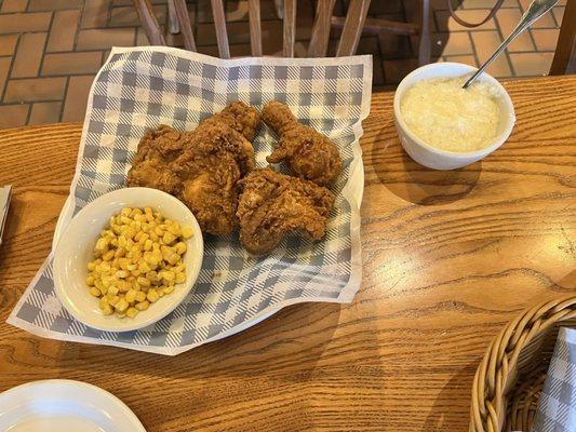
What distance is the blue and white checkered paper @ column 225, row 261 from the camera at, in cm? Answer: 74.4 cm
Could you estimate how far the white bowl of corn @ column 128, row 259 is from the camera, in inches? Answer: 27.8 in
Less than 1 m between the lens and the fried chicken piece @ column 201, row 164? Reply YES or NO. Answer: YES
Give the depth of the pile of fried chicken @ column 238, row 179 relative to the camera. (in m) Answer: 0.749 m
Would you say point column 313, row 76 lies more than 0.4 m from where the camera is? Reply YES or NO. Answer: YES
